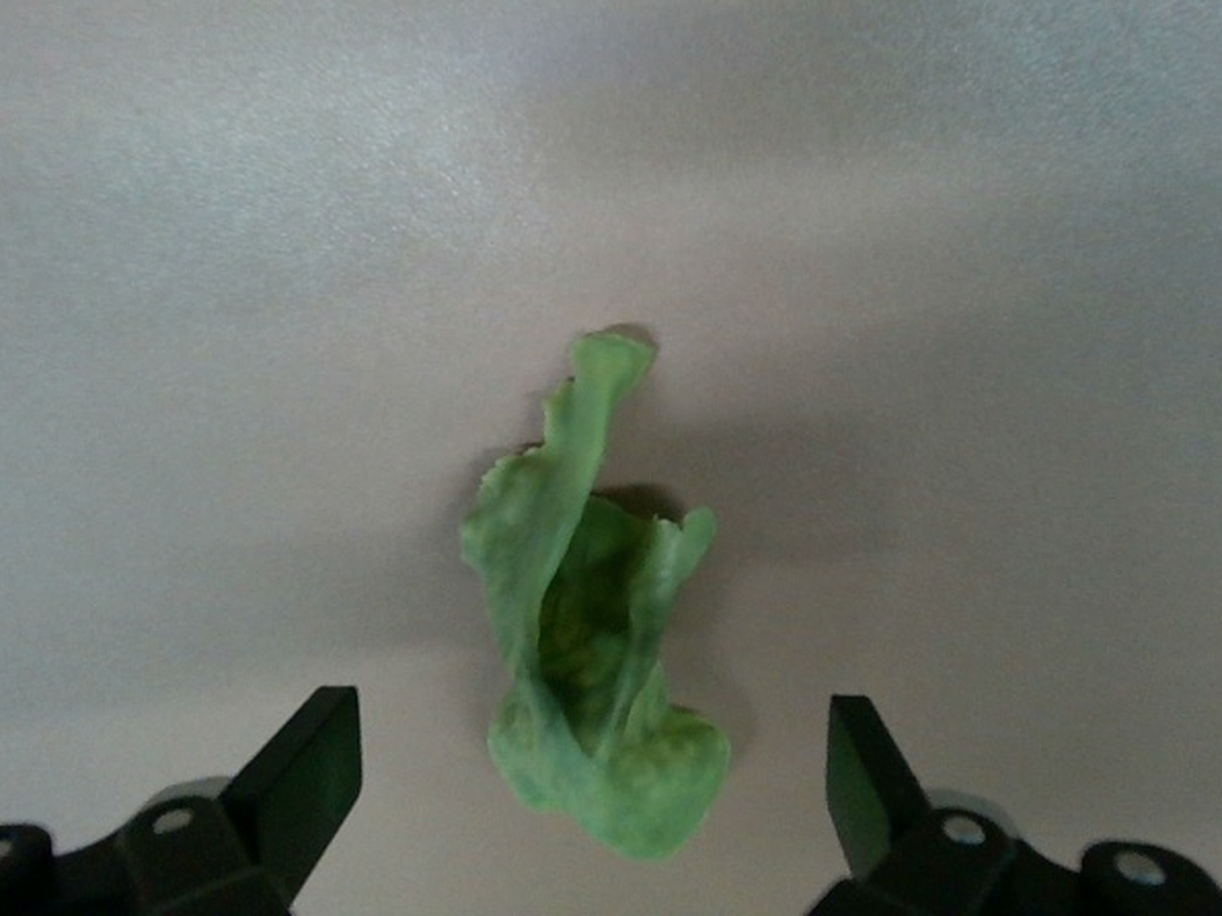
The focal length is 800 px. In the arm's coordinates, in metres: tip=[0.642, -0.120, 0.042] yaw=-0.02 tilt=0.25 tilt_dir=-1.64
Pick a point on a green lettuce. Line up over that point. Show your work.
Green lettuce: pixel (590, 742)
Going straight down, the gripper lands at: (599, 691)
Error right in the image ≈ -0.003 m
Error up in the image ≈ -0.009 m
Image right, in the arm's axes = (cos(yaw), sin(yaw)) = (cos(-0.02), sin(-0.02)) = (1.000, -0.020)
Image up, in the arm's axes = (-sin(yaw), cos(yaw)) = (0.020, 1.000)
Move = error right × image right + error up × image up = -0.003 × (1.000, -0.020) + (-0.009) × (0.020, 1.000) = (-0.003, -0.009) m
Target = tip + move = (0.642, -0.120) + (-0.003, -0.009) = (0.639, -0.129) m
Distance to move = √((-0.003)² + (-0.009)²) = 0.009 m
Lined up before moving (within 0.02 m)? 0.009 < 0.02, so yes
